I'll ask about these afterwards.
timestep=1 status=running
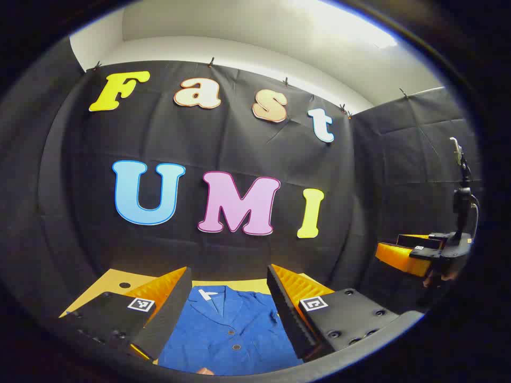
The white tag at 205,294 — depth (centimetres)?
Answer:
The depth is 60.4 cm.
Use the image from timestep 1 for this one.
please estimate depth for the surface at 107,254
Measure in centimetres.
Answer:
Depth: 55.0 cm.
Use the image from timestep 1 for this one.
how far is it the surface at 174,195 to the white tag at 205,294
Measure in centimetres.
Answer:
That's roughly 52.6 cm.
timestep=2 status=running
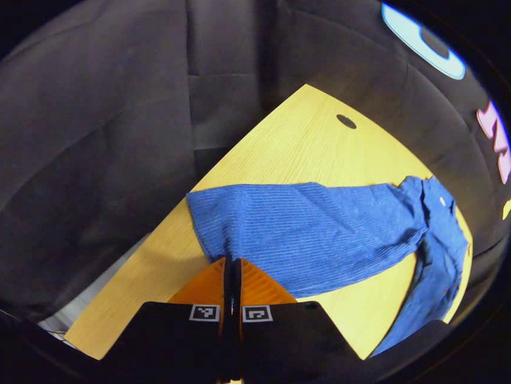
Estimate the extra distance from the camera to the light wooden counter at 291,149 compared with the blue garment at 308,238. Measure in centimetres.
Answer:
By about 8.2 cm.
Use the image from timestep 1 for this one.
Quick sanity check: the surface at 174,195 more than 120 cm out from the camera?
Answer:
no
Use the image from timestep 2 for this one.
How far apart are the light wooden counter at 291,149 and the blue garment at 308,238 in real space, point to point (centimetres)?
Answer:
Somewhere around 14.2 cm.
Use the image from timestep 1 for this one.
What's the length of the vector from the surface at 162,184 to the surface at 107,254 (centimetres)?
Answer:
My estimate is 51.9 cm.
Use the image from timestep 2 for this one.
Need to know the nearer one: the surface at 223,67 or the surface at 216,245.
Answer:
The surface at 216,245, I think.
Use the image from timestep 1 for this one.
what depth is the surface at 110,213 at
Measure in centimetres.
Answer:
Around 56.0 cm.
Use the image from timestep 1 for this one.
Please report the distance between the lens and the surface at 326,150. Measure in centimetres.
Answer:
93.4 cm, roughly.
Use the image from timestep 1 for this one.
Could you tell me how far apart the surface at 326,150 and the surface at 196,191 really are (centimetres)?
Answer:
76.9 cm or so.
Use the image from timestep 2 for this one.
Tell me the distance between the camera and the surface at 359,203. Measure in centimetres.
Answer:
Roughly 22.5 cm from the viewpoint.
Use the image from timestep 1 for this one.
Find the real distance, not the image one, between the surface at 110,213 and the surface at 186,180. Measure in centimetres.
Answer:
That's roughly 41.6 cm.
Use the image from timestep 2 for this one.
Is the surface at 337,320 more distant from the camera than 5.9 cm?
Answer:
yes
